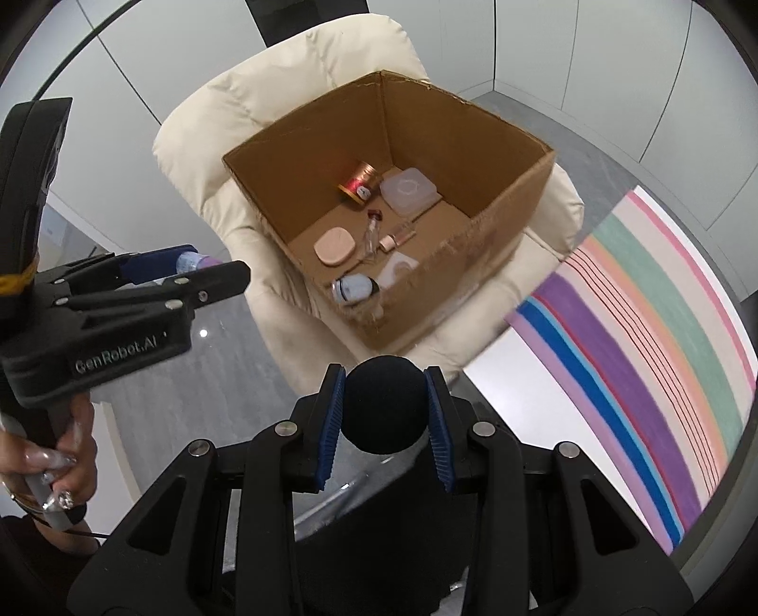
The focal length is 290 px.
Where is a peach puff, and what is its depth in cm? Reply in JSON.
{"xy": [334, 245], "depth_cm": 48.1}
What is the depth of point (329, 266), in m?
0.479
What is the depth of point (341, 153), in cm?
45.7
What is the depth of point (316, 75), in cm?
40.3
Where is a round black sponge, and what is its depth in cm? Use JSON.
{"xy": [385, 403], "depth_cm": 11.2}
